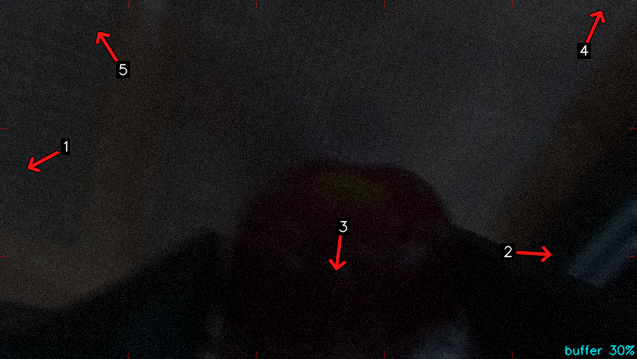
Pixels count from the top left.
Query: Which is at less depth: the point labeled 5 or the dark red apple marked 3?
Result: the dark red apple marked 3
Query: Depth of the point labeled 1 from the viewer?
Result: approx. 4.8 in
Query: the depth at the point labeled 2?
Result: approx. 6.5 in
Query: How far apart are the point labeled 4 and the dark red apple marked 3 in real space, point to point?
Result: approx. 4.5 in
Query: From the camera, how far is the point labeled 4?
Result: approx. 4.8 in
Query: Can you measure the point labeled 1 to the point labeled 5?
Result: approx. 2.1 in
